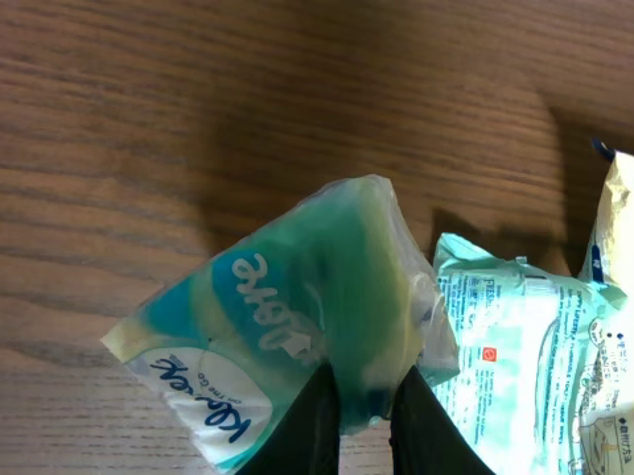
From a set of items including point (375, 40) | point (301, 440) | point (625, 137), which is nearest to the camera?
point (301, 440)

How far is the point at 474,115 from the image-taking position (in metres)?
0.187

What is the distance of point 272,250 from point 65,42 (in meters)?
0.127

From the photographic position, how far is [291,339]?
0.096 m

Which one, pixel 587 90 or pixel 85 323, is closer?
pixel 85 323

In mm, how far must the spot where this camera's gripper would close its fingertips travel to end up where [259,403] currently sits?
23

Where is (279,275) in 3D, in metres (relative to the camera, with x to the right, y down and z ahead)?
(-0.008, 0.008, 0.095)

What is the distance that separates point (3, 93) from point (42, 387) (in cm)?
10.5

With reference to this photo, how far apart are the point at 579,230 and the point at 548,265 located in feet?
0.080

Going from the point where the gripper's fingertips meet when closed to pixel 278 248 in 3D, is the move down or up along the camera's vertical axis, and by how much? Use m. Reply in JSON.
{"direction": "up", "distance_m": 0.031}

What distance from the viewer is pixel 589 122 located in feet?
0.644

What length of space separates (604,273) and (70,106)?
216mm

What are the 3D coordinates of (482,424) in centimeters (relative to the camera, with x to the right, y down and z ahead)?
(6.5, 7.4, 16.2)

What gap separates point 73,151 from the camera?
0.164m

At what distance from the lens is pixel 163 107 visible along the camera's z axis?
16.8 centimetres

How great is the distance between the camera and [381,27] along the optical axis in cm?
17.9

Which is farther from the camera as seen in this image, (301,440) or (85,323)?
(85,323)

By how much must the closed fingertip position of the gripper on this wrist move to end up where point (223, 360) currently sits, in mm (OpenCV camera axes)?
(-29, -6, 5)

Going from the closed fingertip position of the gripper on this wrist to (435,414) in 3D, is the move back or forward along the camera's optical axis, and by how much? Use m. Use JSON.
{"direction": "back", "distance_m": 0.028}

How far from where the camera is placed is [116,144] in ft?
0.544

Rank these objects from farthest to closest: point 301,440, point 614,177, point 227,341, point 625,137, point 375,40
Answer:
point 625,137
point 375,40
point 614,177
point 227,341
point 301,440

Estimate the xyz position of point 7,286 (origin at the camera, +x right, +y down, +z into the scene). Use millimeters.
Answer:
(-109, 18, 162)

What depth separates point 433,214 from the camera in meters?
0.185

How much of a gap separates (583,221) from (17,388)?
0.247 metres

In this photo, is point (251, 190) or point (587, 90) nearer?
point (251, 190)

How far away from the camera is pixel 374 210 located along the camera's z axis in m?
0.090

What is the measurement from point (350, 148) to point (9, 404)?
0.157 meters
